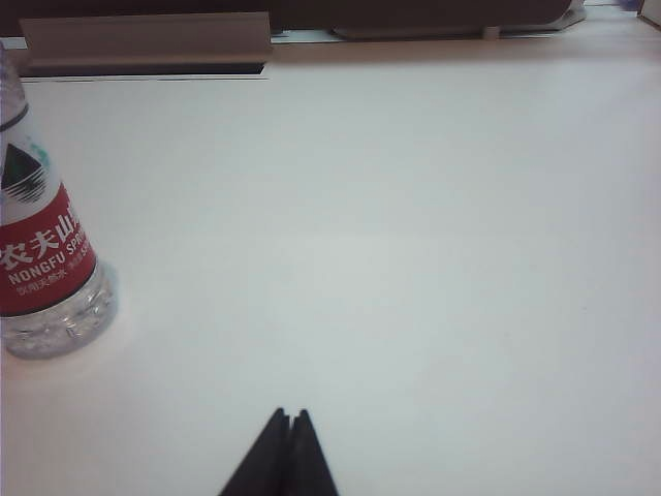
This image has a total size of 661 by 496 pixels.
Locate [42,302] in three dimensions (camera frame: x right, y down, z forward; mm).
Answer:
(-134, 25, 215)

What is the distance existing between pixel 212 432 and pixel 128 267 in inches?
5.68

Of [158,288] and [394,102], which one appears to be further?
[394,102]

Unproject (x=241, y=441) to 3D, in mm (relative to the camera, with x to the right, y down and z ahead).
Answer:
(-43, 88, 213)

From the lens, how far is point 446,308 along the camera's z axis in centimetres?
27.1

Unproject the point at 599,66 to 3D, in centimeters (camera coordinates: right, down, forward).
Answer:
(31.4, -21.4, 56.2)

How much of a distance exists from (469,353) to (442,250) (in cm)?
8.5

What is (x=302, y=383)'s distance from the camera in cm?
23.6

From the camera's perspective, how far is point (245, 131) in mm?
470

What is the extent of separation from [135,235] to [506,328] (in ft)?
0.846

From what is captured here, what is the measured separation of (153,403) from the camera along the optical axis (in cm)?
23.1

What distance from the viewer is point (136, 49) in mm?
697

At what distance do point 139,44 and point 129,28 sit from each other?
0.024 meters

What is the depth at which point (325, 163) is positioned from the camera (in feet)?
1.349

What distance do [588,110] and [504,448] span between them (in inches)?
15.30

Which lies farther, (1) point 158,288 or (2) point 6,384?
(1) point 158,288

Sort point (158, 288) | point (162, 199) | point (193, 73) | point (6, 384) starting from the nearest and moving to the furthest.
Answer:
point (6, 384), point (158, 288), point (162, 199), point (193, 73)

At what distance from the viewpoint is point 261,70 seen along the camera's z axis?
61.3 centimetres

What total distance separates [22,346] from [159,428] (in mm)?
80

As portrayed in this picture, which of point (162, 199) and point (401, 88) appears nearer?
point (162, 199)

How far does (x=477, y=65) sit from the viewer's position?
0.587 metres

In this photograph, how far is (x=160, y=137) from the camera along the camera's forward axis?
0.469 meters

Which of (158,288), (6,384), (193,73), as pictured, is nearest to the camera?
(6,384)
